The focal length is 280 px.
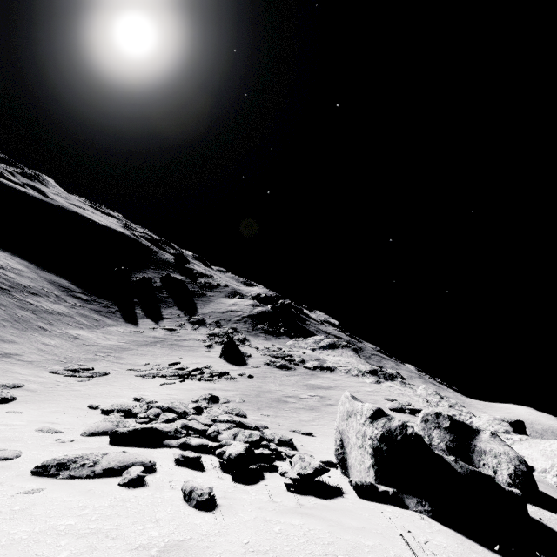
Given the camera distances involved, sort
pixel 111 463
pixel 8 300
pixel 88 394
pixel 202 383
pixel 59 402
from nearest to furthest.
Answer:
pixel 111 463, pixel 59 402, pixel 88 394, pixel 202 383, pixel 8 300

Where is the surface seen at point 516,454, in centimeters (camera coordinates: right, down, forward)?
(671, 497, 785)

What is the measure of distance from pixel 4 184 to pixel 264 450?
85.6m

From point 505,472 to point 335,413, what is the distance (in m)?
9.86

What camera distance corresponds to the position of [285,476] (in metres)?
5.76

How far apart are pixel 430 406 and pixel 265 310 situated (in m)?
32.1

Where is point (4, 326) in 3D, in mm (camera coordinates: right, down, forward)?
(-22712, 4008, 23109)

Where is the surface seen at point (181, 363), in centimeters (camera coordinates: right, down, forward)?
(-913, 798, 2620)

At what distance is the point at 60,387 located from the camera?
54.2 ft

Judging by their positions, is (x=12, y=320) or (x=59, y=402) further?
(x=12, y=320)

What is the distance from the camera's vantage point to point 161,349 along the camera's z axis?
3048 cm

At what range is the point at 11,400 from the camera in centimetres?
1308

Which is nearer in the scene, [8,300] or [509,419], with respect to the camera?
[509,419]

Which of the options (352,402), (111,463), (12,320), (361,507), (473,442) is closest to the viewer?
(361,507)

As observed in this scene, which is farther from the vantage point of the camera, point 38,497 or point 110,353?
point 110,353

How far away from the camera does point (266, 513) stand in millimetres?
4418

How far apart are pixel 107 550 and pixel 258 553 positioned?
1.73 m

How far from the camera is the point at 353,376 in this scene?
28109 millimetres

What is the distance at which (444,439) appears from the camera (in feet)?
28.8

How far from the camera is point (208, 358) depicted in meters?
28.7

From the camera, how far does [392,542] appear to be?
394cm

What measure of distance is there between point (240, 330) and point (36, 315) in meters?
23.6

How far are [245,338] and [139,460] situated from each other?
3330 centimetres
